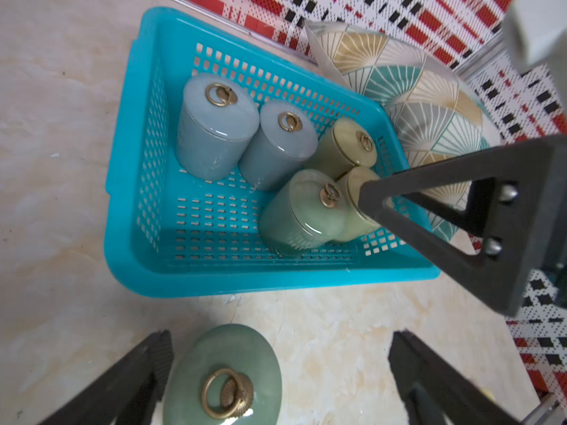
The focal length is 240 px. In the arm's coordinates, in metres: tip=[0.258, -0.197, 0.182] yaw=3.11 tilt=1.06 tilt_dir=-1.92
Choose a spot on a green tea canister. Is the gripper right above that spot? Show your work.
Green tea canister: at (224, 374)
Where the gripper would land: (218, 348)
Error right in the picture ~ 0.004 m
Error up in the picture ~ -0.014 m
Picture right, in the arm's axes = (cos(yaw), sin(yaw)) = (cos(3.11), sin(3.11)) = (-1.000, 0.032)
Picture up, in the arm's axes = (-sin(yaw), cos(yaw)) = (-0.032, -1.000)
Move = error right * picture right + error up * picture up = 0.004 * (-1.000, 0.032) + (-0.014) * (-0.032, -1.000) = (-0.004, 0.014) m
New position = tip + move = (0.258, -0.197) + (-0.004, 0.014) = (0.254, -0.183) m
Length of the move = sqrt((-0.004)**2 + 0.014**2) = 0.015 m
Lined up (within 0.02 m)? 0.015 < 0.02, so yes
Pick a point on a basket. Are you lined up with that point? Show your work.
Basket: at (267, 284)
Where the gripper would land: (218, 348)
Error right in the picture ~ 0.028 m
Error up in the picture ~ 0.039 m
Picture right, in the arm's axes = (cos(yaw), sin(yaw)) = (cos(3.11), sin(3.11)) = (-1.000, 0.032)
Picture up, in the arm's axes = (-sin(yaw), cos(yaw)) = (-0.032, -1.000)
Move = error right * picture right + error up * picture up = 0.028 * (-1.000, 0.032) + 0.039 * (-0.032, -1.000) = (-0.029, -0.038) m
New position = tip + move = (0.258, -0.197) + (-0.029, -0.038) = (0.229, -0.235) m
Length of the move = sqrt((-0.029)**2 + (-0.038)**2) = 0.048 m
Lined up (within 0.02 m)? 0.048 >= 0.02, so no
